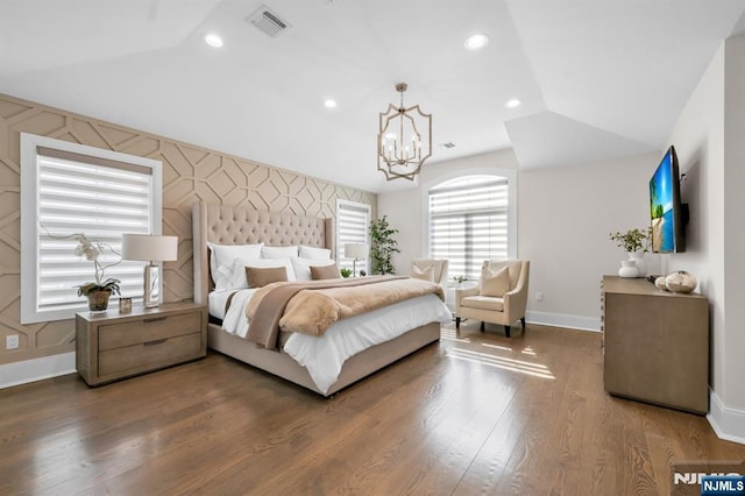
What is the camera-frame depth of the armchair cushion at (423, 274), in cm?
543.8
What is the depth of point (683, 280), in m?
2.334
